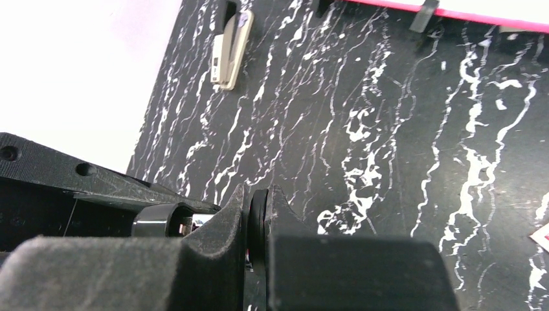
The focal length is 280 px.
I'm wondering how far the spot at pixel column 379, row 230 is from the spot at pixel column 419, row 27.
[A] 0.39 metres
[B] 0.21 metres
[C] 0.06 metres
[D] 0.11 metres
B
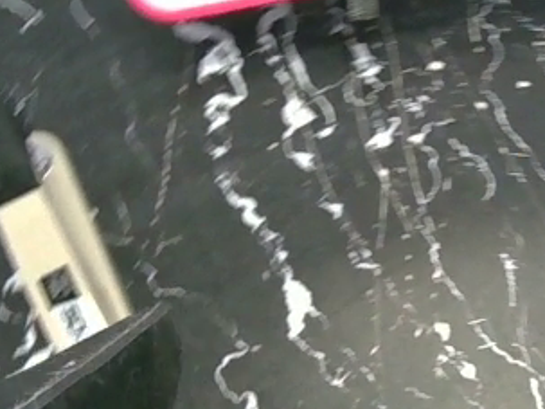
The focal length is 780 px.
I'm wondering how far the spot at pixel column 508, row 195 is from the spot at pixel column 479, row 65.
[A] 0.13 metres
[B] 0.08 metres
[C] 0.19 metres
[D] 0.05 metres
B
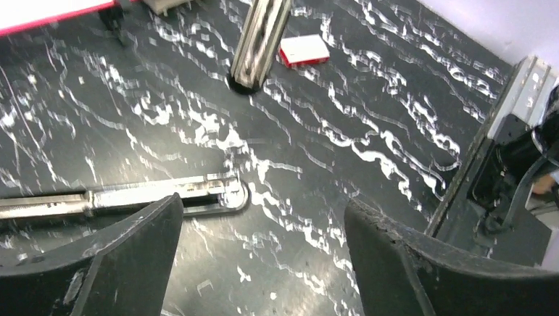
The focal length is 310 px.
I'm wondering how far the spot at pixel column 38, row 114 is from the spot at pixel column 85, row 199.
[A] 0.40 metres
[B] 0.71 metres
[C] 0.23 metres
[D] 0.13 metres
D
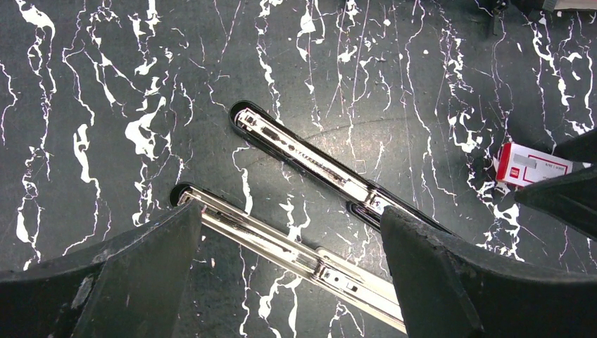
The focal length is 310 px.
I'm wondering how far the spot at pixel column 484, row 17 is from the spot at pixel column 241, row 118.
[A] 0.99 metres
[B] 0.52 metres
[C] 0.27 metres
C
